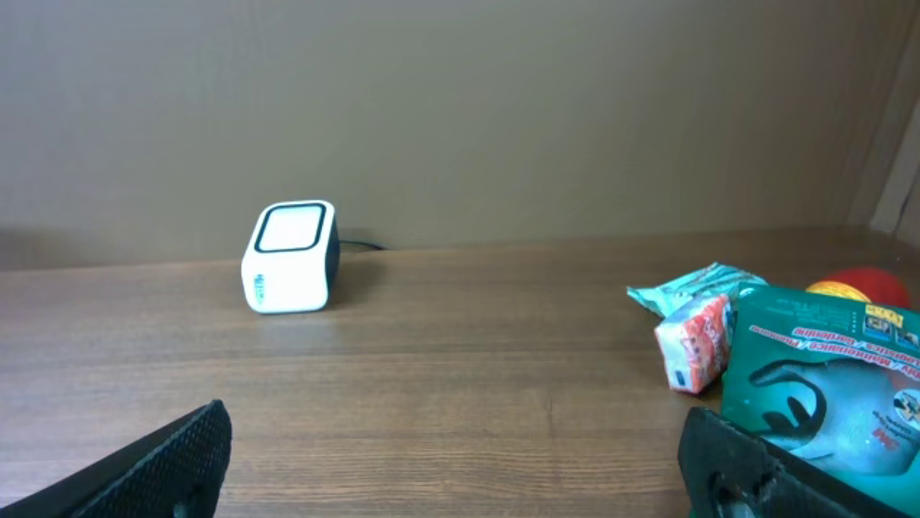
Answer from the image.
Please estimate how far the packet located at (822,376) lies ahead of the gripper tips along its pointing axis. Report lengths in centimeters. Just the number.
17.7
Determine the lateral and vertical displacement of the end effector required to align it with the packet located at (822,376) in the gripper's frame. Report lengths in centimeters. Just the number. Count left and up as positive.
-24.3, -12.8
